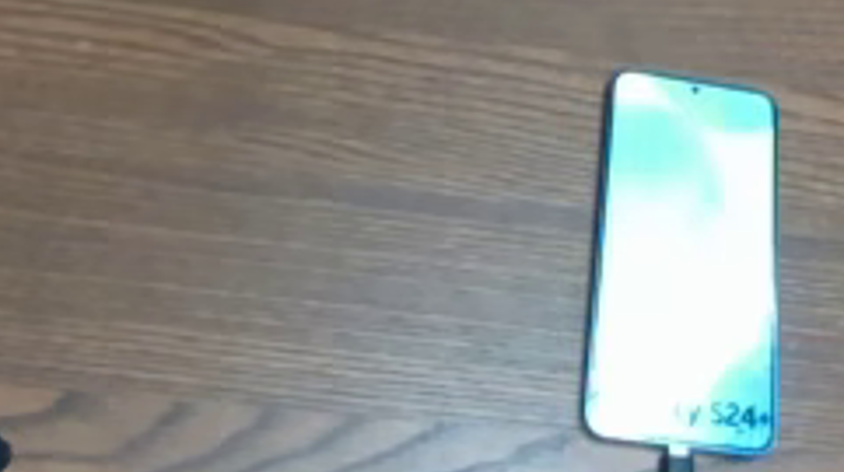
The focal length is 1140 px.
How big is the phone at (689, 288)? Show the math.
Physical size ≈ 15.6 cm
Edges: (677, 445), (706, 83)
Size in pixels = √((706 - 677)² + (445 - 83)²) = 363 px
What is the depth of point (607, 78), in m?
0.50
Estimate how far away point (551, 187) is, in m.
0.48
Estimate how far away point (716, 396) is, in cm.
44.5
